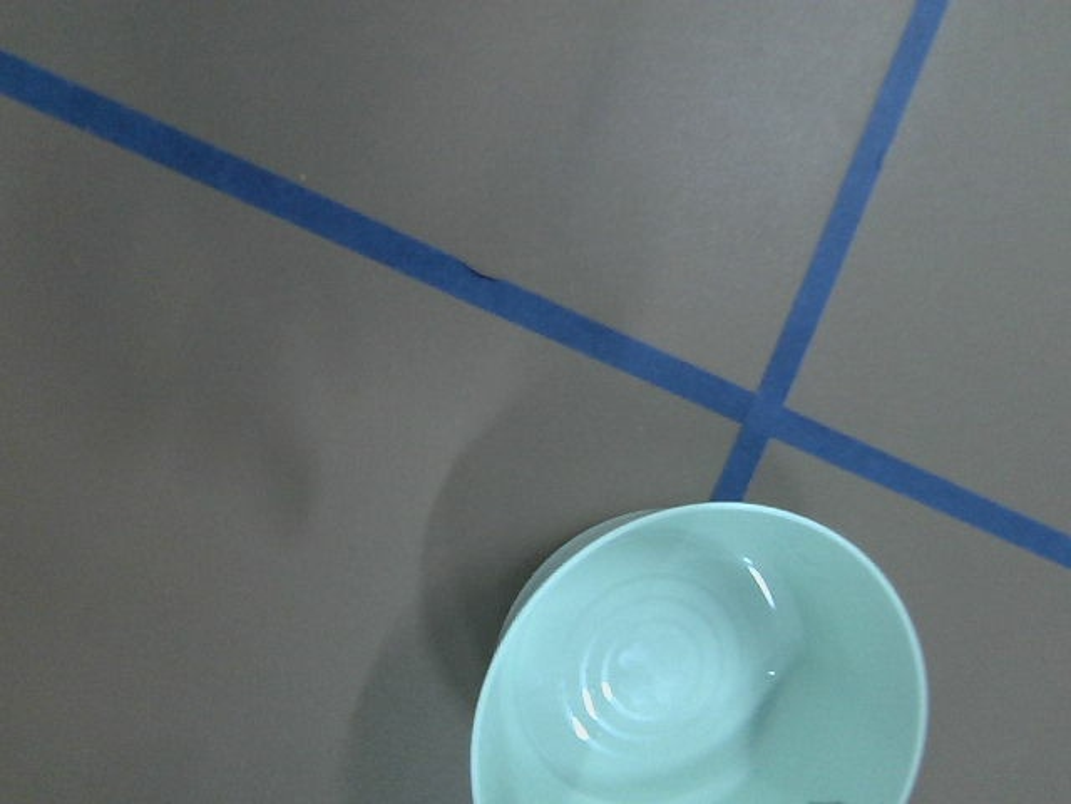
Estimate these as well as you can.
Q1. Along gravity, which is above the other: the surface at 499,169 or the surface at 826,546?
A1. the surface at 826,546

